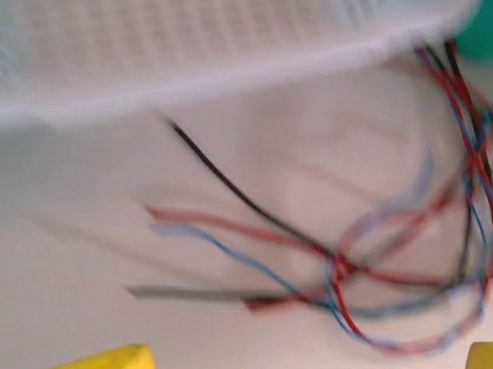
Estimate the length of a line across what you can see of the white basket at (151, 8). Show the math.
True size ≈ 23.8 cm
Opposite edges: (13, 21), (464, 21)
Size in pixels = 464 - 13 = 451 px
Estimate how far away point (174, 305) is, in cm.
25.9
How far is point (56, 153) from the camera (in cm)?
25.8
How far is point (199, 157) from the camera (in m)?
0.28
